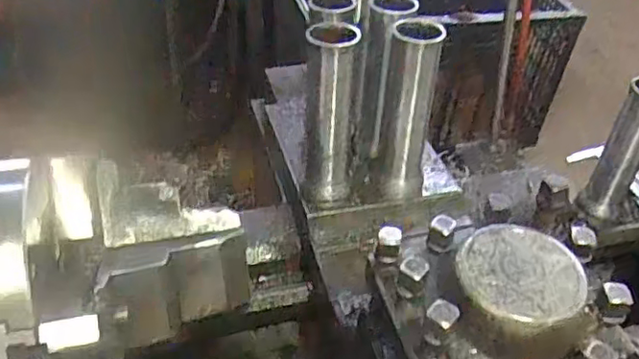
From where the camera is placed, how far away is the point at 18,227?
1.289ft

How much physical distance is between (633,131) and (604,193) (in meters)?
0.10

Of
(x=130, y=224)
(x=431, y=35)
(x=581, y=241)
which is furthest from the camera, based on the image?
(x=431, y=35)

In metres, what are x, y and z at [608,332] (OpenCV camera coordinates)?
(0.196, 0.104, 0.413)

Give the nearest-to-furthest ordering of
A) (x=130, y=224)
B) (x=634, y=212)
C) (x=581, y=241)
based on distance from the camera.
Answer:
(x=581, y=241)
(x=130, y=224)
(x=634, y=212)

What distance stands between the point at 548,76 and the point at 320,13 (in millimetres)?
1438

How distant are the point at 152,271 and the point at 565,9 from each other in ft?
5.42

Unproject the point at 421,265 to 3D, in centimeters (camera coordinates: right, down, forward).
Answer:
(6.7, 5.6, 39.8)

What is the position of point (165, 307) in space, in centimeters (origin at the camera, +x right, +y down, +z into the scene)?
(-11.1, 9.2, 43.7)

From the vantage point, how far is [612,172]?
0.75 m

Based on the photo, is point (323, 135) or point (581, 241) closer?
point (581, 241)

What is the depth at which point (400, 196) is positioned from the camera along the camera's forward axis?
675 mm

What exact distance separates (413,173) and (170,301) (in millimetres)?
325

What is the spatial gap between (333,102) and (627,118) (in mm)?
363

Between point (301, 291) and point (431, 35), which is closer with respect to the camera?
point (431, 35)

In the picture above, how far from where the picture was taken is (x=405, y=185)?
0.67 metres

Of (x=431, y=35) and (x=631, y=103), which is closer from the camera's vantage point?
(x=431, y=35)

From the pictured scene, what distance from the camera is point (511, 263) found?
0.40 metres

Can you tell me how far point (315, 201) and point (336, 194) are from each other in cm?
2.4

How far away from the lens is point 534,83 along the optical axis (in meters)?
1.89

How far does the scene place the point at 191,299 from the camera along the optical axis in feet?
1.52

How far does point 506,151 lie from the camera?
0.85 meters

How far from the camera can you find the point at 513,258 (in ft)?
1.31
